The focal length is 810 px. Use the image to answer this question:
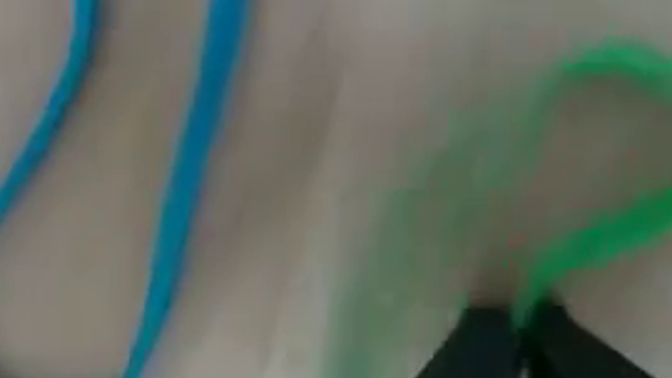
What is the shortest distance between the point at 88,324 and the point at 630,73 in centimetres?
7.1

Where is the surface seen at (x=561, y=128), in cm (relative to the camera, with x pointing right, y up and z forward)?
(2.4, 0.7, 8.5)

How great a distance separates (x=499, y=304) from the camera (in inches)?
3.67

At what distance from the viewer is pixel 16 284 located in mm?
102

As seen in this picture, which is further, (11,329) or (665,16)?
(11,329)

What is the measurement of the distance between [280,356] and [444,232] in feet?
0.09

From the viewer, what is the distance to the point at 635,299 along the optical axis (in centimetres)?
9.0

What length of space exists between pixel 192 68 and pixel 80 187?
20mm

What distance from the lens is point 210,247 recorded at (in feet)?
0.32

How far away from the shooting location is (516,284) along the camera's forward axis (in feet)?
0.30

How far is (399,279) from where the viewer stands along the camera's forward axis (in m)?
0.09

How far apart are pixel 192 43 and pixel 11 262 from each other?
36mm

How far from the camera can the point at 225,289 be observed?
98mm

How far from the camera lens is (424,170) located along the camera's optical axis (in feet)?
0.29

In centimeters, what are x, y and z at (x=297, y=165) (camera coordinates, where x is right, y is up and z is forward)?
(-0.4, 0.3, 9.1)
